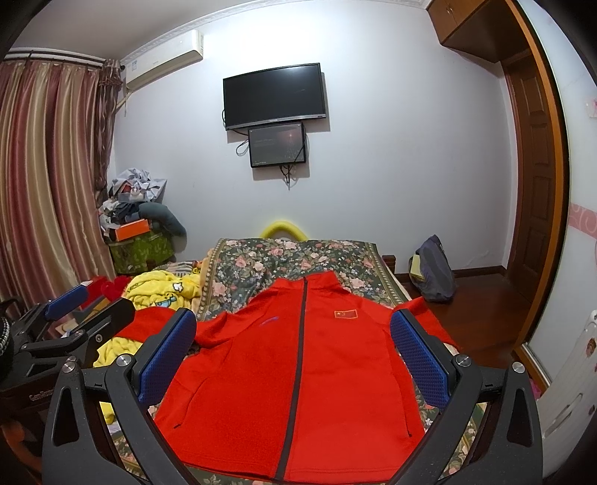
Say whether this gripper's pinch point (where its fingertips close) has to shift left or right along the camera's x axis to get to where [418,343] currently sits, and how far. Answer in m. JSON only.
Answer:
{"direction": "right", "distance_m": 0.052}

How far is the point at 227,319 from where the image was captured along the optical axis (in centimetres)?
71.2

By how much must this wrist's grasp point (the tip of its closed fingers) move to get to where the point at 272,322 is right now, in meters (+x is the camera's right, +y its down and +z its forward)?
(-0.049, 0.161, 0.451)

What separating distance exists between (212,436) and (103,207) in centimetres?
214.7

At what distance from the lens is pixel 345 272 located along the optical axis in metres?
0.815

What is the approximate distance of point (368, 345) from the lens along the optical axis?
17.01 inches

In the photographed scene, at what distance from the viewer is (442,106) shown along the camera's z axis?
122.1cm

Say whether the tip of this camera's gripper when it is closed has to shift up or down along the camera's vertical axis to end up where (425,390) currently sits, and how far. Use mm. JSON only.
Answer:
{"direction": "down", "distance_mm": 21}

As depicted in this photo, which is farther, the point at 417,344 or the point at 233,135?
the point at 233,135

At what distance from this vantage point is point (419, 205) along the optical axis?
4.967 feet

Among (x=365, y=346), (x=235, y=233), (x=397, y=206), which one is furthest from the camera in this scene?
(x=235, y=233)

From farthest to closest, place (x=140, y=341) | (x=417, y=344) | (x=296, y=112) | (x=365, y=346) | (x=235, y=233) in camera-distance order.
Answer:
1. (x=235, y=233)
2. (x=296, y=112)
3. (x=140, y=341)
4. (x=365, y=346)
5. (x=417, y=344)

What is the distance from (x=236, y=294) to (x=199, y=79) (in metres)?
1.750

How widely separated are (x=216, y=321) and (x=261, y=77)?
1.569 meters

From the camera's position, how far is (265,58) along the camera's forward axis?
1.296 meters

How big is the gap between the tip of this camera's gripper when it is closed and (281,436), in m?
0.253

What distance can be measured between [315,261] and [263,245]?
0.251m

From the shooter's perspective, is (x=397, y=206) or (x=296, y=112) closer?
(x=296, y=112)

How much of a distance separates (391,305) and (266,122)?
138.0cm

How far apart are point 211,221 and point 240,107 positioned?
0.936 meters

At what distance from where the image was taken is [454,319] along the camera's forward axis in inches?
46.22

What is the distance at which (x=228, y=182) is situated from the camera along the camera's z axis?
1.676 meters

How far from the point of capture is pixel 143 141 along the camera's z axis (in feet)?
5.394

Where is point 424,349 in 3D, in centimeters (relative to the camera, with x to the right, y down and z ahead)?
(5.4, 4.2, 7.5)

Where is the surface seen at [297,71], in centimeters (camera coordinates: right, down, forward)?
(4.0, -121.2, 125.8)

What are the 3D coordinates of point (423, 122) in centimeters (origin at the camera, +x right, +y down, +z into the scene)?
(96.6, -90.9, 130.1)
